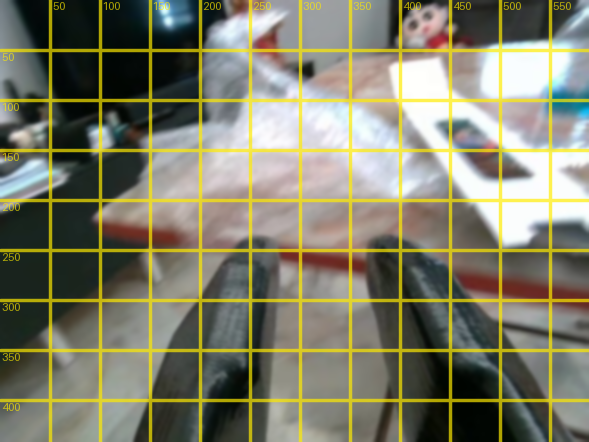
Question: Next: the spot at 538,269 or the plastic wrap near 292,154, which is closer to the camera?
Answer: The spot at 538,269

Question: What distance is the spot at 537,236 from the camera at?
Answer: 20.3 cm

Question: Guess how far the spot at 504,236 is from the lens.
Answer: 19.7 cm

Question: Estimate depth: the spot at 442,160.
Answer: 27.8 cm

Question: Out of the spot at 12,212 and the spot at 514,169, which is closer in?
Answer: The spot at 514,169

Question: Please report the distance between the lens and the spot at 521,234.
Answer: 19.4 cm

